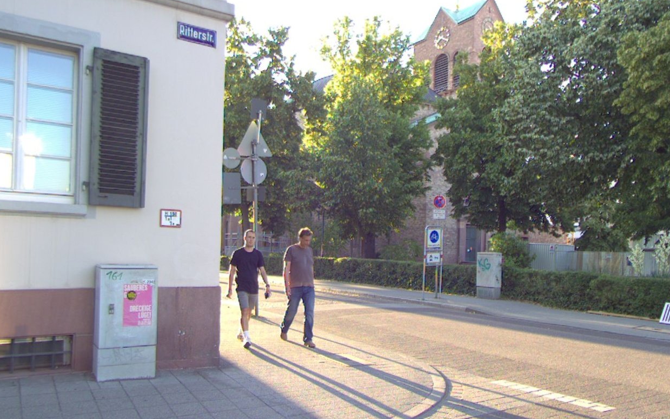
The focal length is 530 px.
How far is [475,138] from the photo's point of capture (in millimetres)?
39558

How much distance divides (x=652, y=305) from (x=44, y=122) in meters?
13.8

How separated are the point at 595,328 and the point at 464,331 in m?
3.17

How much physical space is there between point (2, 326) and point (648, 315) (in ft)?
44.8

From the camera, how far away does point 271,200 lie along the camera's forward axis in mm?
33656

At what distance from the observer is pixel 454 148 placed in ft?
136

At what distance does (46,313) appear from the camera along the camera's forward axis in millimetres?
5372

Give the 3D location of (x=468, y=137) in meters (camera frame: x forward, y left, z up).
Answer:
(39.80, -9.81, 5.05)

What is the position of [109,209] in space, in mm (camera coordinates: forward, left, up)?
(5776, 2470, -7)

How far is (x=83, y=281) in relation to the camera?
560cm

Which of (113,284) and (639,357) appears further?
(639,357)

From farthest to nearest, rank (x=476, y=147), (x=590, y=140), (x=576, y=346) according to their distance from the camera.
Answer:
(x=476, y=147)
(x=590, y=140)
(x=576, y=346)

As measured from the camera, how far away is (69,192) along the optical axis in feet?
18.8

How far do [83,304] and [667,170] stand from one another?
52.2 feet

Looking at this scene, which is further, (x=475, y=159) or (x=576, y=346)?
(x=475, y=159)

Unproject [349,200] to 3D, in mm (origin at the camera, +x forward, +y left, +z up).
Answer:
(24942, -642, 401)

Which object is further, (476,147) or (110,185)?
(476,147)

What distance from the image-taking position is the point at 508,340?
889 cm

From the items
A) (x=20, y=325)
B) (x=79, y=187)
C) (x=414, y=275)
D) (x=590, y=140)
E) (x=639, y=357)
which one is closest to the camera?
(x=20, y=325)

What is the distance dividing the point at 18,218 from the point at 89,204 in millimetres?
684

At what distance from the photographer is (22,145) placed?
586 centimetres

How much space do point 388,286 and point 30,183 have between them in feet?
50.0

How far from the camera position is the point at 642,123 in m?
15.6
